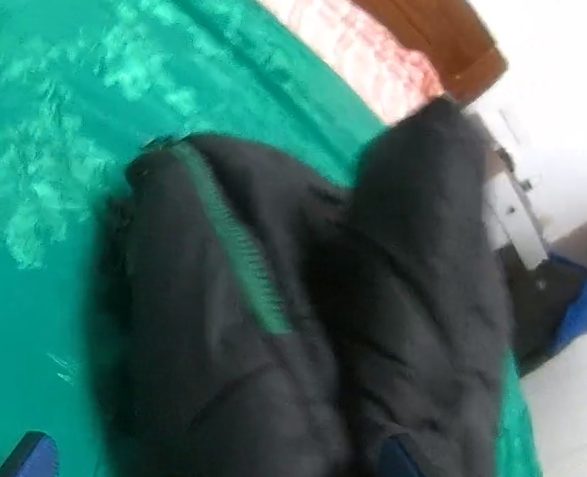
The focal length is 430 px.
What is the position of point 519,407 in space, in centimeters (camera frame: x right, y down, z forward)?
(47.8, 31.2, 75.0)

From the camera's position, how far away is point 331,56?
130.0 centimetres

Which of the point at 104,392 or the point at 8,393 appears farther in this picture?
the point at 104,392

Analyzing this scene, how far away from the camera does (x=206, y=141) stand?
8.37 inches

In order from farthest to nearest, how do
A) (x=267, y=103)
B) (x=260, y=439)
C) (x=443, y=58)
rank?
(x=443, y=58)
(x=267, y=103)
(x=260, y=439)

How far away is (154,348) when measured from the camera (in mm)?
146

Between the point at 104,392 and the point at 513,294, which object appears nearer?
the point at 104,392

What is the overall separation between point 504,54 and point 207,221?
7.112 feet

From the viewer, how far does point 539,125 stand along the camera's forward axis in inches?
80.62

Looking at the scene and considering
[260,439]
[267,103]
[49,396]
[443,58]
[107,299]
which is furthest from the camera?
[443,58]

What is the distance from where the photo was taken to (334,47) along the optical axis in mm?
1349

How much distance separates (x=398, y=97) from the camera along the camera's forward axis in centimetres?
161.8

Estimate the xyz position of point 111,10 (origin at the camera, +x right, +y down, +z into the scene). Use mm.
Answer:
(-174, -250, 381)

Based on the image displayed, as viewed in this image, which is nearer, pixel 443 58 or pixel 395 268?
pixel 395 268

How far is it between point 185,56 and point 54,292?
34.1 centimetres

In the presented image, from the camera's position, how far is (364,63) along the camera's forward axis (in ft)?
4.910

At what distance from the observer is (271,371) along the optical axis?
0.445 feet

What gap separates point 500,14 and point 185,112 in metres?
1.954

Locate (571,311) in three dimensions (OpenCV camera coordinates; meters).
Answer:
(1.318, 0.259, 1.701)

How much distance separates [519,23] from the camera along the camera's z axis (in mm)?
1680

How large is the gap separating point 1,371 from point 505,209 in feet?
7.020

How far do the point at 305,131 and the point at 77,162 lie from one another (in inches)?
15.27

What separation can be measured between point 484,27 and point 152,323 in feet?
6.812
